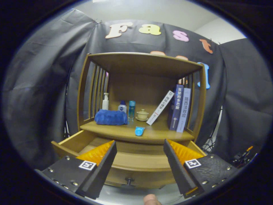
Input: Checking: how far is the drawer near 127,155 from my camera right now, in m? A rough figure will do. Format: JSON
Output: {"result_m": 0.36}
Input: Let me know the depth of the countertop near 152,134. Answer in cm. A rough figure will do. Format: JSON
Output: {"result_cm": 39}
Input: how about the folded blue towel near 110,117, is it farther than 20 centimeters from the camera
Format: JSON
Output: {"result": true}
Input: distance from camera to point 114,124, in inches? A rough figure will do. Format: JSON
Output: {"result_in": 18}
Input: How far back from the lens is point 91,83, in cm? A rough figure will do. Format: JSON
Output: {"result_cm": 45}
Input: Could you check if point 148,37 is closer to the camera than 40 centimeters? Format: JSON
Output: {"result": false}
